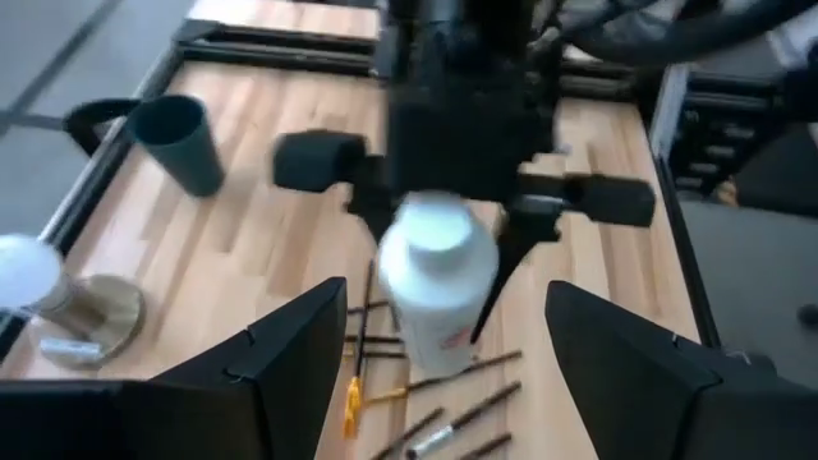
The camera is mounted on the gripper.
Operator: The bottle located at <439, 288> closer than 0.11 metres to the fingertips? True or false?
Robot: true
